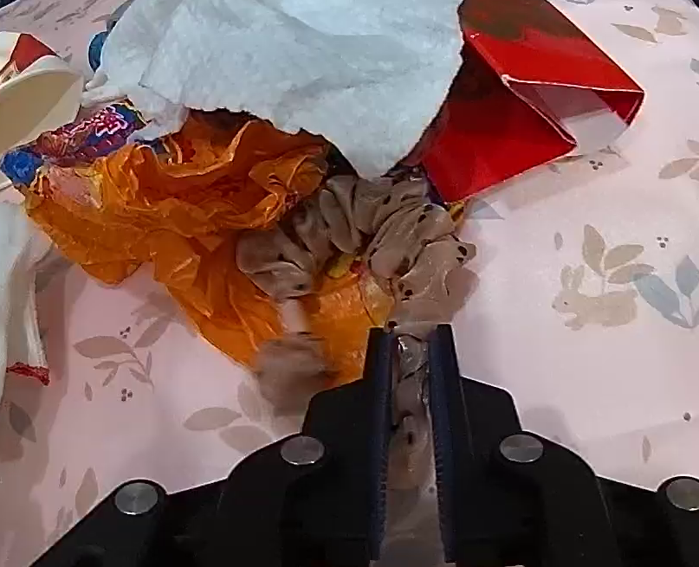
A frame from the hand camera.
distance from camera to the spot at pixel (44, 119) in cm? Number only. 22.2
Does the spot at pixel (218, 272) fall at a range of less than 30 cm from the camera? Yes.
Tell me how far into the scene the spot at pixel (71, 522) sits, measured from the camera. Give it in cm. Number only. 13.4
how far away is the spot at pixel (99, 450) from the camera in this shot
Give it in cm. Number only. 14.5
